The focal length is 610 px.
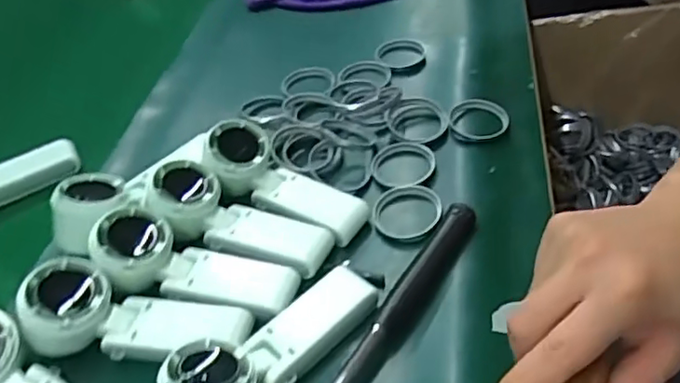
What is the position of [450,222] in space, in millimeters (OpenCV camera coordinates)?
(90, 25, 491)

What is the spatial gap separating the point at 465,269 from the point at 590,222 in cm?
17.9

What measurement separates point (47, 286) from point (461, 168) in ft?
1.13

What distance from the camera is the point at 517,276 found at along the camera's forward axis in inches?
18.25

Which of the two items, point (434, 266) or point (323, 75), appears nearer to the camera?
point (434, 266)

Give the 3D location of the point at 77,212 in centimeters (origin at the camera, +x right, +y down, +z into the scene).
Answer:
(-21.0, 1.5, 51.8)

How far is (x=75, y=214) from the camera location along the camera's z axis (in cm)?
51.9

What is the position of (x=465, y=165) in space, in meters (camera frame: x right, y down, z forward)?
(0.117, -0.024, 0.556)

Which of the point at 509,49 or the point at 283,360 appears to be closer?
the point at 283,360

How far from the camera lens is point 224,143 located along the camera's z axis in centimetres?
55.8

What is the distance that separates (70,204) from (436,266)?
0.979 feet

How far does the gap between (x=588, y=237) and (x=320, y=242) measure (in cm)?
25.3

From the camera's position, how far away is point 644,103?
33.78 inches

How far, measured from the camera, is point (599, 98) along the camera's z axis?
2.852 ft

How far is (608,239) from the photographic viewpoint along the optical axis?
0.28 m

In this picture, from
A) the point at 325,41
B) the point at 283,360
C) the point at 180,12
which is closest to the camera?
the point at 283,360

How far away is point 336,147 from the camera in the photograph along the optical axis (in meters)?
0.59

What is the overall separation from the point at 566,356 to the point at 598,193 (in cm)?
68.6

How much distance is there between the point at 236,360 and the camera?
41.1cm

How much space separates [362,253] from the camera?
0.51m

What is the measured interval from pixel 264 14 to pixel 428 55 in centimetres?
25.3

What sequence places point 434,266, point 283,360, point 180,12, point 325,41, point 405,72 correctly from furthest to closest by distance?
point 180,12 → point 325,41 → point 405,72 → point 434,266 → point 283,360

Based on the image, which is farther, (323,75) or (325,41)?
(325,41)
